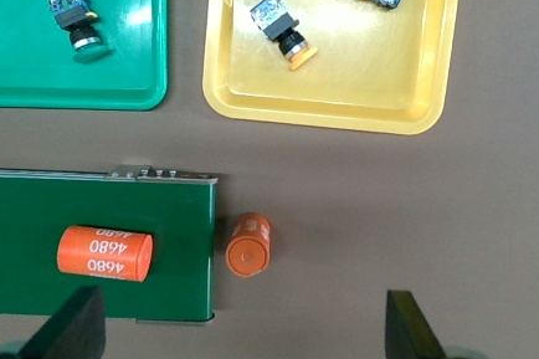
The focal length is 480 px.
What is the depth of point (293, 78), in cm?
54.9
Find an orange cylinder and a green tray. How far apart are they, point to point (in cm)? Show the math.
Orange cylinder: at (88, 251), depth ≈ 47.6 cm
Green tray: at (3, 52), depth ≈ 54.3 cm
Difference in the image plane ≈ 24.3 cm
Depth difference = 54.3 - 47.6 = 6.7 cm
Total distance = √(difference in the image plane² + depth difference²) = √(24.3² + 6.7²) = 25.2 cm
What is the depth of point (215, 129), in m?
0.56
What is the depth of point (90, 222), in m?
0.50
